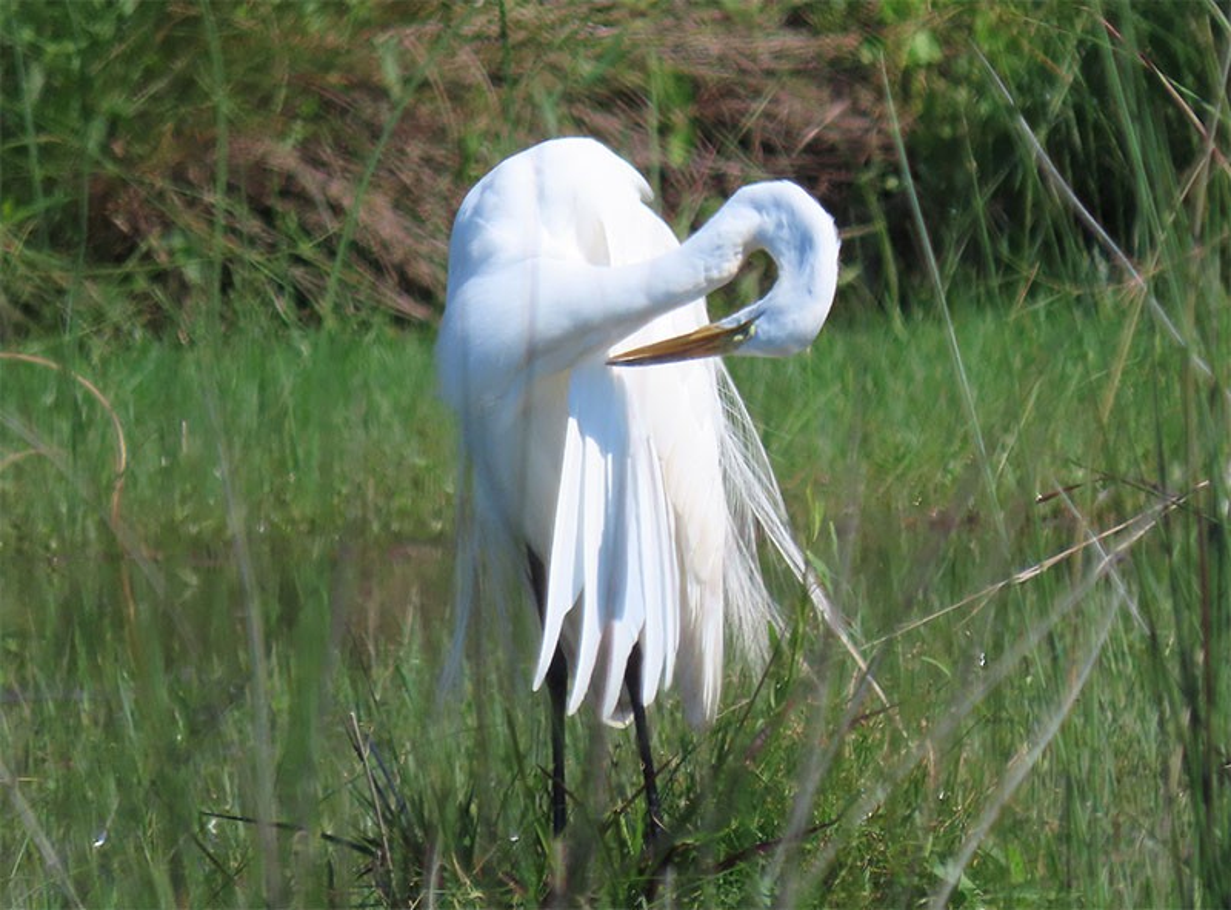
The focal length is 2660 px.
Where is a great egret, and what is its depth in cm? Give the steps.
Location: (610, 428)
Edges: (610, 151), (653, 835)
Span in the image = sqrt((653 - 610)**2 + (835 - 151)**2) = 685 px
Actual span ~ 56.0 cm
Distance = focal length * actual span / span in the image = 2660 * 56.0 / 685 = 217.5 cm
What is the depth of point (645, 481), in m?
2.163
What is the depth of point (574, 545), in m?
2.124
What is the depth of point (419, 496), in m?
3.101
